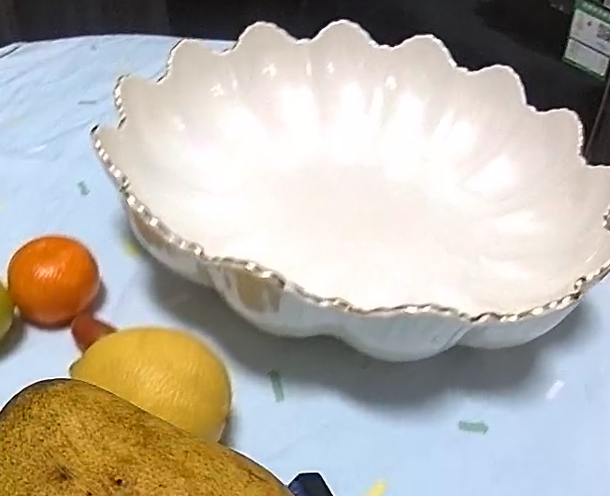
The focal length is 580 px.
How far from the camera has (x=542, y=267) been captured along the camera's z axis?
295mm

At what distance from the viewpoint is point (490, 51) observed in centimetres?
54.0

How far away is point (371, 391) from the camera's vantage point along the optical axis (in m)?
0.251

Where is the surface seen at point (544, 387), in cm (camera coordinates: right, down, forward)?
(12.0, 6.1, 26.0)

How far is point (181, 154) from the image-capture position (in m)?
0.344

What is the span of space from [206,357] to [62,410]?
0.103 m

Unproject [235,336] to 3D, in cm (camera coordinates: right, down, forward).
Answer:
(-3.3, 4.2, 26.9)

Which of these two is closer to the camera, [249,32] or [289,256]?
[289,256]

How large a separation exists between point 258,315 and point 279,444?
0.054 meters

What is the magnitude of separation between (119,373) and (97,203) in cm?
17.5

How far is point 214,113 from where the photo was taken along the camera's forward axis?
14.55 inches

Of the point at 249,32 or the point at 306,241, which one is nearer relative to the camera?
the point at 306,241

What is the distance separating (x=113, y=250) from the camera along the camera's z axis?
306 millimetres

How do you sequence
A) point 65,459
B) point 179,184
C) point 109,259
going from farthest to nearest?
point 179,184
point 109,259
point 65,459

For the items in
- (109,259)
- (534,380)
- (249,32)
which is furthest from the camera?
(249,32)

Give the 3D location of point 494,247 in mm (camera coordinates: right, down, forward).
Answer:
(112, -3, 328)

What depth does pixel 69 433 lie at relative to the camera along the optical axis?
3.75 inches

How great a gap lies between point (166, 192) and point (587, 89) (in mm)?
413

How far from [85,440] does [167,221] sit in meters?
0.205

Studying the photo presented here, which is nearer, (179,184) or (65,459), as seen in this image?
(65,459)

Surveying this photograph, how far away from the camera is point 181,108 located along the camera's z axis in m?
0.352

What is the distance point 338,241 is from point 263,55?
0.515 feet

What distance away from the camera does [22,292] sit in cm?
24.6
